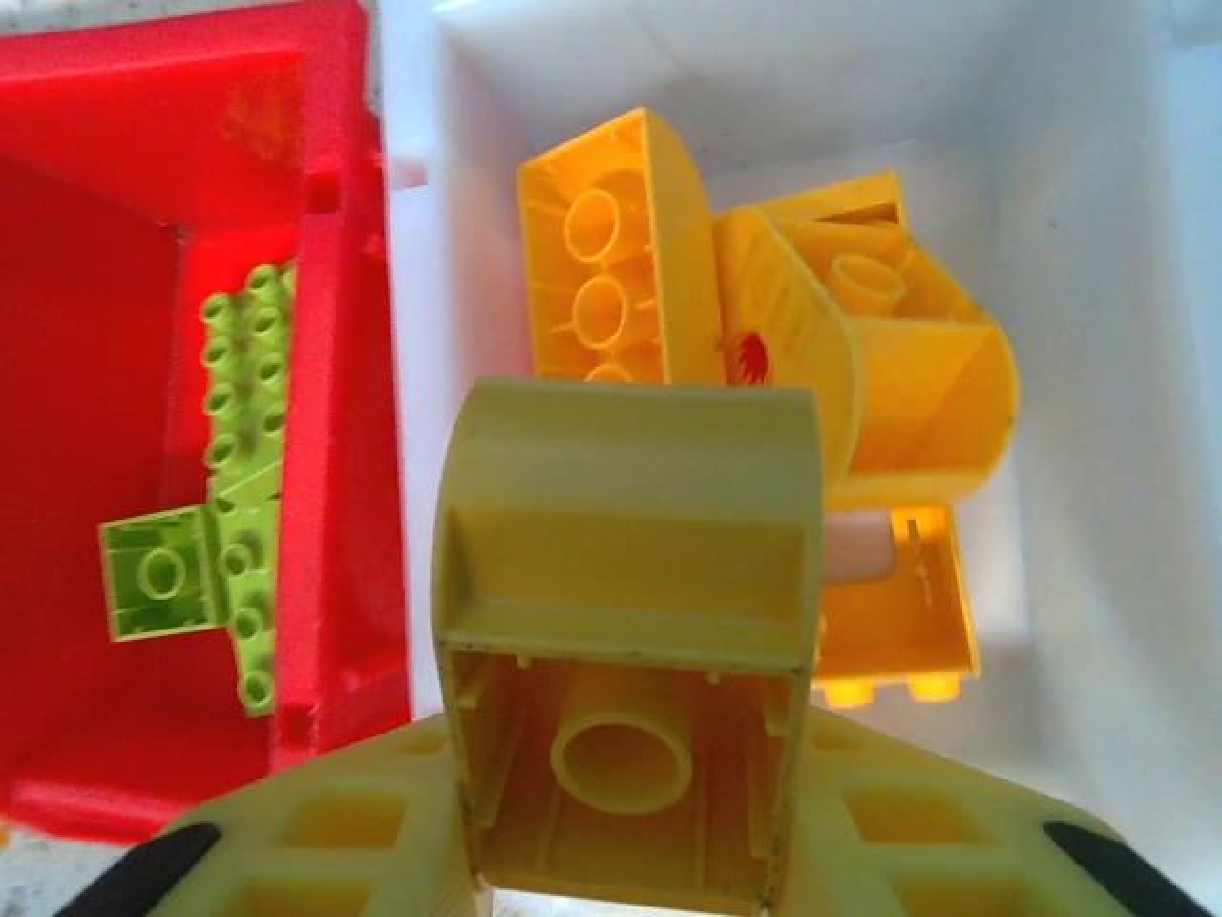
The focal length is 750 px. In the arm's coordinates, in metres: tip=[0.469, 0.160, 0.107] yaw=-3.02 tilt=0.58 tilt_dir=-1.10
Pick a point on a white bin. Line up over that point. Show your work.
White bin: pixel (1127, 383)
Spot straight below the gripper: (624, 743)
Offset right in the picture ≈ 0.069 m
Offset up in the picture ≈ 0.046 m
Picture right, in the arm's axes = (cos(yaw), sin(yaw)) = (cos(-3.02), sin(-3.02)) = (-0.993, -0.121)
Picture up, in the arm's axes = (-sin(yaw), cos(yaw)) = (0.121, -0.993)
Move = offset right * picture right + offset up * picture up = 0.069 * (-0.993, -0.121) + 0.046 * (0.121, -0.993) = (-0.063, -0.054) m
Target = tip + move = (0.469, 0.160) + (-0.063, -0.054) = (0.406, 0.106) m
Distance to move = sqrt((-0.063)^2 + (-0.054)^2) = 0.083 m
Lined up before moving (within 0.02 m)? 0.083 >= 0.02, so no
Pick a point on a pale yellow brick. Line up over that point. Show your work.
Pale yellow brick: pixel (631, 516)
Spot straight below the gripper: (624, 743)
Offset right in the picture ≈ 0.008 m
Offset up in the picture ≈ 0.027 m
Picture right, in the arm's axes = (cos(yaw), sin(yaw)) = (cos(-3.02), sin(-3.02)) = (-0.993, -0.121)
Picture up, in the arm's axes = (-sin(yaw), cos(yaw)) = (0.121, -0.993)
Move = offset right * picture right + offset up * picture up = 0.008 * (-0.993, -0.121) + 0.027 * (0.121, -0.993) = (-0.005, -0.028) m
Target = tip + move = (0.469, 0.160) + (-0.005, -0.028) = (0.464, 0.132) m
Distance to move = sqrt((-0.005)^2 + (-0.028)^2) = 0.028 m
Lined up before moving (within 0.02 m)? 0.028 >= 0.02, so no
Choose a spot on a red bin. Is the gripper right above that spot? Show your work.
Red bin: pixel (115, 287)
Spot straight below the gripper: (624, 743)
Offset right in the picture ≈ -0.157 m
Offset up in the picture ≈ 0.094 m
Picture right, in the arm's axes = (cos(yaw), sin(yaw)) = (cos(-3.02), sin(-3.02)) = (-0.993, -0.121)
Picture up, in the arm's axes = (-sin(yaw), cos(yaw)) = (0.121, -0.993)
Move = offset right * picture right + offset up * picture up = -0.157 * (-0.993, -0.121) + 0.094 * (0.121, -0.993) = (0.167, -0.074) m
Target = tip + move = (0.469, 0.160) + (0.167, -0.074) = (0.636, 0.086) m
Distance to move = sqrt(0.167^2 + (-0.074)^2) = 0.183 m
Lined up (within 0.02 m)? 0.183 >= 0.02, so no
